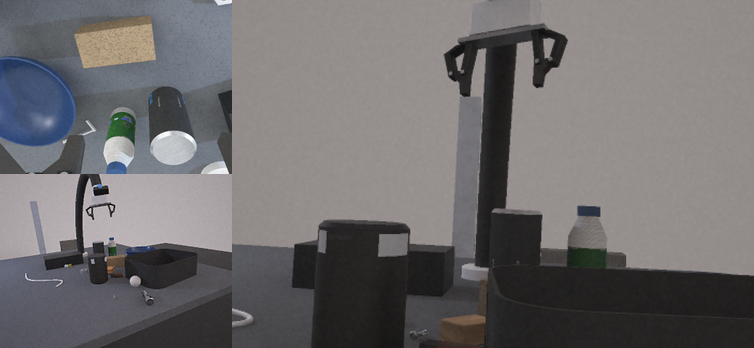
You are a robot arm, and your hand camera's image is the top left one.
From the tips of the fingers, how far is it to the bottle at x=120, y=143?
a. 15.7 cm
b. 23.5 cm
Answer:
b
Checking alignment with the can at x=170, y=127: does the arm go left or right?
a. right
b. left
Answer:
a
Moving forward 25 cm along where it's aimed, does the hand stay short of the can at x=170, y=127?
a. No
b. Yes
Answer:
a
